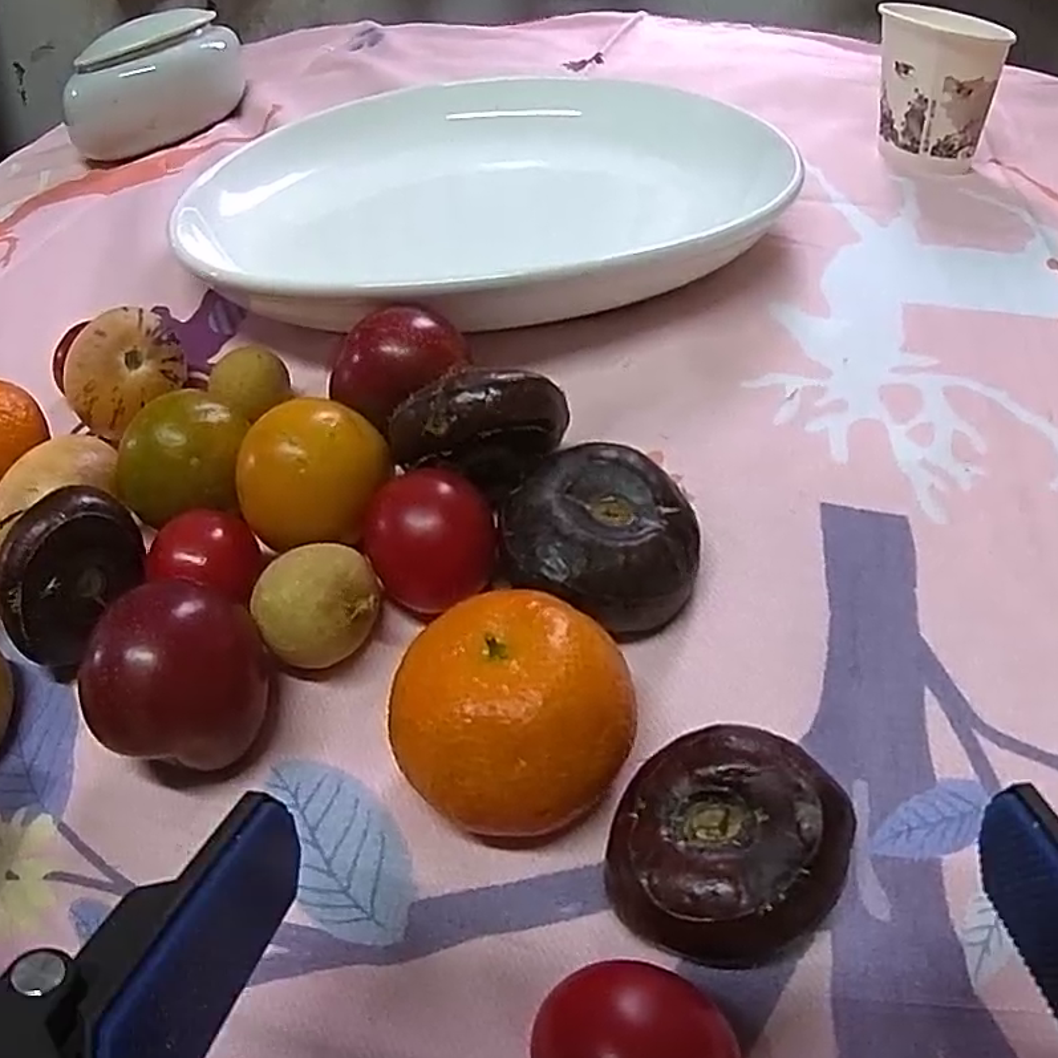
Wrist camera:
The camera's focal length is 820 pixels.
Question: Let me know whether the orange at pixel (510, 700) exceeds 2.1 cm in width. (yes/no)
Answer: yes

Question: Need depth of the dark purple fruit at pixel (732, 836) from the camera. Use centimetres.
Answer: around 12.7 cm

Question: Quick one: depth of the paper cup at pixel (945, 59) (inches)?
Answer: around 12.6 in

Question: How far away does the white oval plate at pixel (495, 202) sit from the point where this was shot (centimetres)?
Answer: around 32.0 cm

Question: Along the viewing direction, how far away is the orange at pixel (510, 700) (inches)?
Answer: around 5.1 in

